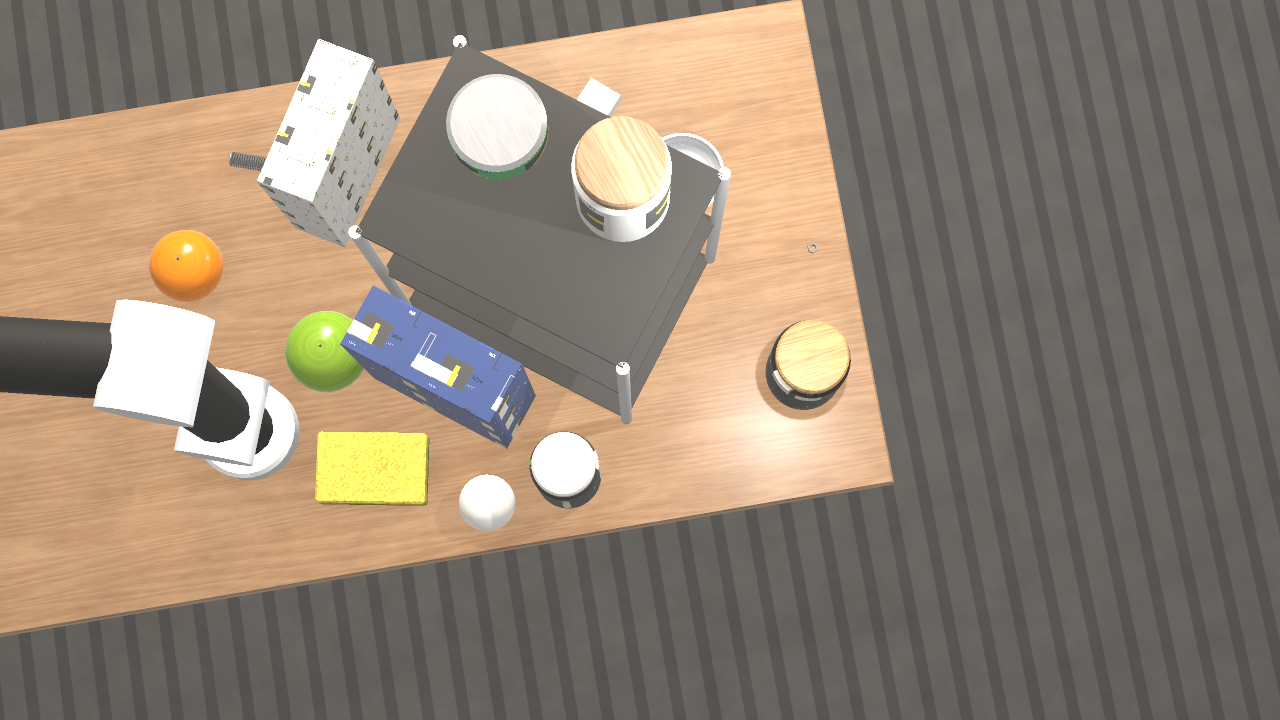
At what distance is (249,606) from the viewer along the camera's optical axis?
254.6 cm

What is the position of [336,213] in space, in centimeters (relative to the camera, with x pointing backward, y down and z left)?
(-186.8, -14.6, 30.2)

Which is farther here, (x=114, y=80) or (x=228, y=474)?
(x=114, y=80)

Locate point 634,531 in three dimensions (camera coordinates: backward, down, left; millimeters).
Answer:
(-2561, 234, 7)

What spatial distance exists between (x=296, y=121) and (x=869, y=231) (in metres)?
1.068

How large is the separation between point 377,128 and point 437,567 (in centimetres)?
83.2

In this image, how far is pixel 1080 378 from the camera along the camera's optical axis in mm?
2592

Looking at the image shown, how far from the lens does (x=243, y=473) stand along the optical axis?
189.1 cm

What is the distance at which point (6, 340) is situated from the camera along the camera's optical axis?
1.418m

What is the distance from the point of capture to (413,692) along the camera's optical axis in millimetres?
2529

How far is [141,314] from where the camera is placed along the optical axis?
140.0 cm

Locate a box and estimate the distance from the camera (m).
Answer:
(440, 366), 1.719 m

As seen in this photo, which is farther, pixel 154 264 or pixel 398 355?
pixel 154 264

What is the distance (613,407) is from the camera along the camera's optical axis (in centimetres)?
192.9

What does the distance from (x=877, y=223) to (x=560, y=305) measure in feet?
3.667

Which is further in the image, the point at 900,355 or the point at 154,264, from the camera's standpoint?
the point at 900,355

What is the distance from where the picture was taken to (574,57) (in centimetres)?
199.2

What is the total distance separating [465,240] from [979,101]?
4.111ft
